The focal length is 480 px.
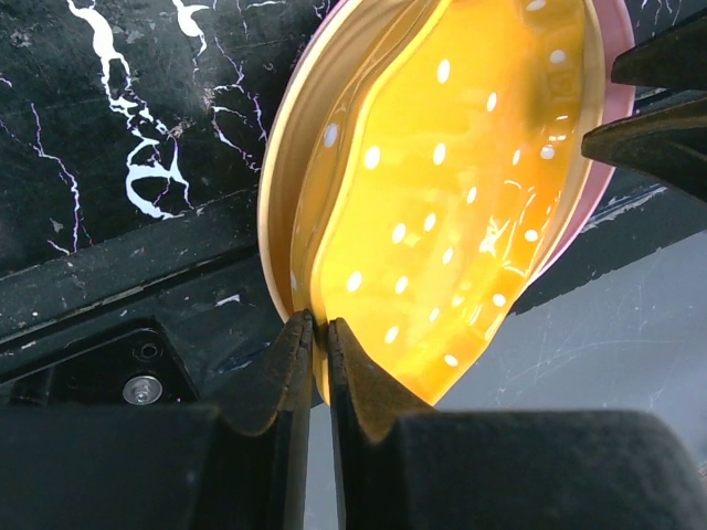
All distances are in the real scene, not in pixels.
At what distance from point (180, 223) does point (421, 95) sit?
12.6 cm

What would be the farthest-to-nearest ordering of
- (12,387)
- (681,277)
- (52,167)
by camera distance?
(681,277), (12,387), (52,167)

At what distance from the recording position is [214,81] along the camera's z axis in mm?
199

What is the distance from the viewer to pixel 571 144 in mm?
251

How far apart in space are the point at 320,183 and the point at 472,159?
101mm

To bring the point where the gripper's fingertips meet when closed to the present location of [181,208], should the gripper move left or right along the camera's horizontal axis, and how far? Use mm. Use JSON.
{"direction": "left", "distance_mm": 69}

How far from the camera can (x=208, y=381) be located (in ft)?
0.89

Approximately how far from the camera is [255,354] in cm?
27.5

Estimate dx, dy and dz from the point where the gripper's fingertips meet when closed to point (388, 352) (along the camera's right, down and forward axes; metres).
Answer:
(0.026, 0.020, 0.067)

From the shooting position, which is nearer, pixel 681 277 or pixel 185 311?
pixel 185 311

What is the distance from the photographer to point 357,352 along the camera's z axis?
10.9 centimetres

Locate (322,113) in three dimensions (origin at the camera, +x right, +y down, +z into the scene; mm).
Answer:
(-10, -48, 151)

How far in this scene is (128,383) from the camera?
0.25m

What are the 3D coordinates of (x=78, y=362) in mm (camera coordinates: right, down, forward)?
(-140, 50, 234)

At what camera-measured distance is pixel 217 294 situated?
0.25 meters

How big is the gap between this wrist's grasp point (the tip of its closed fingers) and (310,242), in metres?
0.03

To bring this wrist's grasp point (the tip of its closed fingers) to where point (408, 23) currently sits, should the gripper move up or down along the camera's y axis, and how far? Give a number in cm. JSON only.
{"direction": "up", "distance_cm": 8.9}

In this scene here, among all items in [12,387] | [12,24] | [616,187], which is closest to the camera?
[12,24]

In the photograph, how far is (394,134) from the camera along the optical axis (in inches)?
6.71

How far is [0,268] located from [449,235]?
20.0 centimetres

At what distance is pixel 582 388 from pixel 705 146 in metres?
0.29

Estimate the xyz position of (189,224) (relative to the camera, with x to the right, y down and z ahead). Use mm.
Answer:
(-80, -20, 228)

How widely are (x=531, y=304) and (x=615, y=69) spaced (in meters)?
0.17

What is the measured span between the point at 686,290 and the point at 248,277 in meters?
0.37

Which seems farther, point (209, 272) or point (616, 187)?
point (616, 187)

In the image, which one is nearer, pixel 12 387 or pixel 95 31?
pixel 95 31

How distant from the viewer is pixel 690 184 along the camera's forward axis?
0.20 meters
